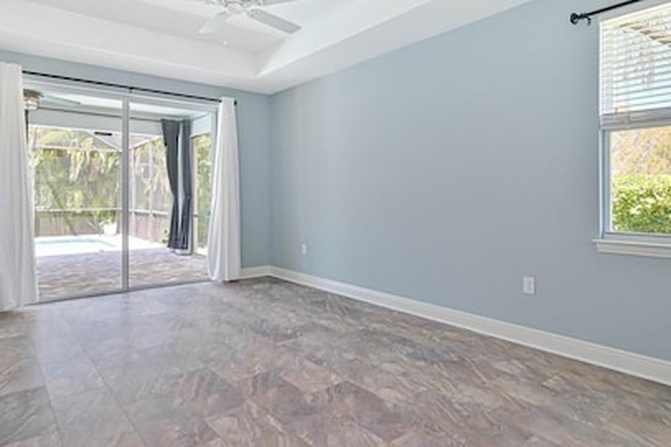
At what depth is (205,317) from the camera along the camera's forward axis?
3.92 meters

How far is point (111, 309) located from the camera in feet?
13.4

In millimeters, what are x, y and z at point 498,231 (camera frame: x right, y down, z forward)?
(1289, 57, 3569)

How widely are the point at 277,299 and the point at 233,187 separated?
5.50ft

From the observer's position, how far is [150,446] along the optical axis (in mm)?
1912

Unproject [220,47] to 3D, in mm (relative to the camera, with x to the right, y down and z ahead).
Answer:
(-1375, -2078, 4842)

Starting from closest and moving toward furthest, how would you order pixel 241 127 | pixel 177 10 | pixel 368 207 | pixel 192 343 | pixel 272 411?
pixel 272 411 < pixel 192 343 < pixel 177 10 < pixel 368 207 < pixel 241 127

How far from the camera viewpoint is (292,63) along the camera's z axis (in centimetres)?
461

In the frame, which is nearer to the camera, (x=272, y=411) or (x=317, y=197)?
(x=272, y=411)

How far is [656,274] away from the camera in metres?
2.83

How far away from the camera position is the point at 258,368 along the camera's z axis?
2813 mm

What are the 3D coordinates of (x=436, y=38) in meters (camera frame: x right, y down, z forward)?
(0.89, -1.68, 3.90)

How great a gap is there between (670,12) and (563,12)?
606mm

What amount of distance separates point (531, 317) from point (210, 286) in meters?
3.53

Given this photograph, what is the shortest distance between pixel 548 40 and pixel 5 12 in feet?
14.6

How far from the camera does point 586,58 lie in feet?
10.00

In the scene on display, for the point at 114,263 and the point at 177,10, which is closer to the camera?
the point at 177,10

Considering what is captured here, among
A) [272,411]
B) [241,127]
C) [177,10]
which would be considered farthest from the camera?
[241,127]

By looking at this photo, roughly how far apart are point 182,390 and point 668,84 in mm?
3463

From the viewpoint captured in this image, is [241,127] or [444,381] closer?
[444,381]

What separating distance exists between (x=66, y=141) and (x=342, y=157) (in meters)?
3.33

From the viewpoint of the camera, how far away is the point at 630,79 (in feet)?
9.51

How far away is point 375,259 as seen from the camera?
4.58 metres
